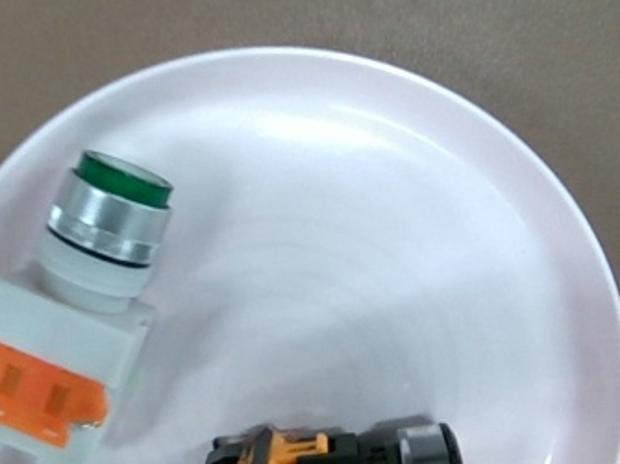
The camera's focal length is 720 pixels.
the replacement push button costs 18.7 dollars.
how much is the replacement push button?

the replacement push button costs 18.7 dollars.

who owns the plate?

can't tell from the photo

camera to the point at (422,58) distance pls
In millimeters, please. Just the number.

189

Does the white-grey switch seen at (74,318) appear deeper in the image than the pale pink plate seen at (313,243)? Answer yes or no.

no

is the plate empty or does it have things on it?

it has things on it

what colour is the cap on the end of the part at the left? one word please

green

